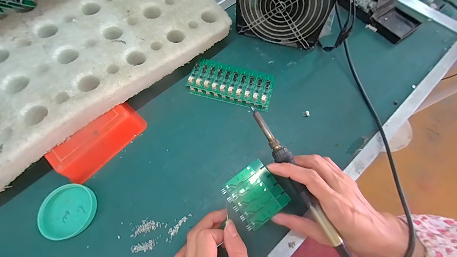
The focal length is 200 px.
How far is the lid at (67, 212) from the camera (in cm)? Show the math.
Edges: (38, 211), (96, 211)
Real size ≈ 7.7 cm
Size in the image = 96 - 38 = 58 px
Depth = focal length * real size / size in the image = 200 * 7.7 / 58 = 26.6 cm
